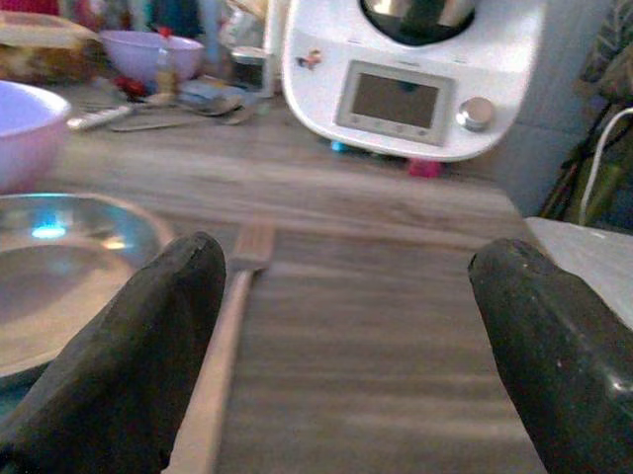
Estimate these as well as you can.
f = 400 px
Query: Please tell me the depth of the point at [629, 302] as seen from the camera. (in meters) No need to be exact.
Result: Its depth is about 0.29 m.
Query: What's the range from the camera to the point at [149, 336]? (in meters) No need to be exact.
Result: 0.06 m.
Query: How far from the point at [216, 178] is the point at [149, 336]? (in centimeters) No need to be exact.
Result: Roughly 33 cm.
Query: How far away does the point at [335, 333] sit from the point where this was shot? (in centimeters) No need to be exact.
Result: Looks like 22 cm.
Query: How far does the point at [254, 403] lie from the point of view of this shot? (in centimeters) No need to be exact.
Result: About 17 cm.
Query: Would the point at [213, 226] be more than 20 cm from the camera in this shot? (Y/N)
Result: Y
